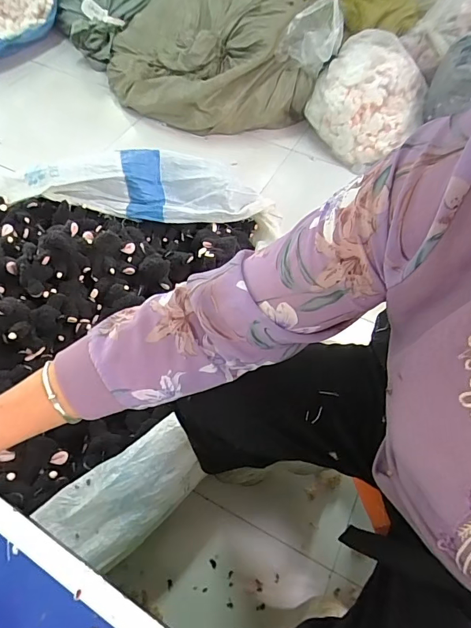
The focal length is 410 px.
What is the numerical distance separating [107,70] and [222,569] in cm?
177.3

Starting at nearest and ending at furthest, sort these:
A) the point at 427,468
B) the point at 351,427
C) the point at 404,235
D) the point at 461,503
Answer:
the point at 404,235 → the point at 461,503 → the point at 427,468 → the point at 351,427

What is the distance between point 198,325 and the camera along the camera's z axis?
1.222 ft

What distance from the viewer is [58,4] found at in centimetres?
165.9

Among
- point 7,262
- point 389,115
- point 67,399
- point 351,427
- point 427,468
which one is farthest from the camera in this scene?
point 389,115

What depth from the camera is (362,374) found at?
511 mm

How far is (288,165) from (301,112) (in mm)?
211

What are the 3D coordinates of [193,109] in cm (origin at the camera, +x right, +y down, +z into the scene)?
(-14.6, -71.2, 142.0)

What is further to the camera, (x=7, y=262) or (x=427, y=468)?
(x=7, y=262)

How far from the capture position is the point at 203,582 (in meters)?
0.780

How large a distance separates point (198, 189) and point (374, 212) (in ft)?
3.014

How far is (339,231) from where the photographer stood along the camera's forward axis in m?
0.289

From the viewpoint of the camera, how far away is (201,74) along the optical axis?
138.3cm

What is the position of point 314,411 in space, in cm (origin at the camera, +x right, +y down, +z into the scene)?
(9.3, 11.5, 47.9)

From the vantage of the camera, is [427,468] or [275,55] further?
[275,55]

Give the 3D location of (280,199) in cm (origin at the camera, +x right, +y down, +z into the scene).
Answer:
(17.8, -45.0, 160.0)

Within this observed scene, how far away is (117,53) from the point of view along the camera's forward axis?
1624mm

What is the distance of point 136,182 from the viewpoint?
112.8 cm

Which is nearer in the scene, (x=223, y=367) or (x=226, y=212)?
(x=223, y=367)

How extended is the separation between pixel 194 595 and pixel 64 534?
0.278 meters

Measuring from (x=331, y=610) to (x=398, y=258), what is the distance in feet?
2.492

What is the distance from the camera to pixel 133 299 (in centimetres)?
94.5

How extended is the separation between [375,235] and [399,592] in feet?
1.308
